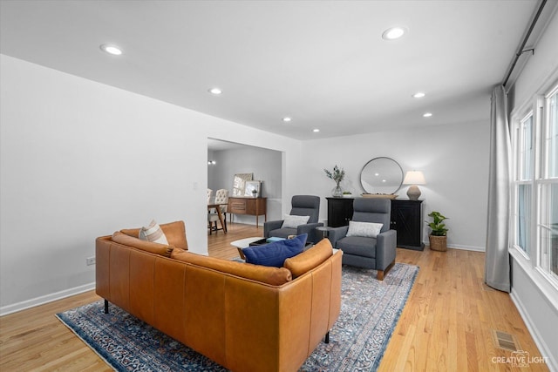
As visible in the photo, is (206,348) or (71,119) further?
(71,119)

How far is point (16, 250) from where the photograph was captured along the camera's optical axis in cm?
249

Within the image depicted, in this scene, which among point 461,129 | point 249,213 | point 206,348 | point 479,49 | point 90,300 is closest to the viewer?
point 206,348

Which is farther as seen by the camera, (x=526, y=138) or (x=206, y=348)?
(x=526, y=138)

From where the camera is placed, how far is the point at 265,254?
1680mm

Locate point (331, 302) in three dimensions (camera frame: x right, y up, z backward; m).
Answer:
(0.38, -0.84, -1.88)

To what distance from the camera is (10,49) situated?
7.52 feet

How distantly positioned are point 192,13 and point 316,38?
36.7 inches

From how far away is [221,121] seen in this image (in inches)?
180

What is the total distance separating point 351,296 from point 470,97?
9.83 ft

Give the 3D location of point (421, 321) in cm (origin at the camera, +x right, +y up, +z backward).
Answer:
(126, -120, -231)

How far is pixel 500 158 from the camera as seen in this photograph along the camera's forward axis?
2979 mm

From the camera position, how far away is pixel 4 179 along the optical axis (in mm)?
2418

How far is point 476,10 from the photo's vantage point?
1.72 m

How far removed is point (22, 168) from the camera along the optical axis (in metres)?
2.51

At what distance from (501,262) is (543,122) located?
1630 mm

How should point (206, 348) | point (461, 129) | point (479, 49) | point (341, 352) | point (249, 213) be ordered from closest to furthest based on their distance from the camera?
point (206, 348) < point (341, 352) < point (479, 49) < point (461, 129) < point (249, 213)

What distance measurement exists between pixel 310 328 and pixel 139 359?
1217mm

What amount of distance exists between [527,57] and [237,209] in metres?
6.92

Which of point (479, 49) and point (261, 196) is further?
point (261, 196)

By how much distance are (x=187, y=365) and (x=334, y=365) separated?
3.19 feet

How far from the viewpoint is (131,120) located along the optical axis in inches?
131

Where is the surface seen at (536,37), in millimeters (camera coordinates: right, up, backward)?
(1986, 1149, -2012)
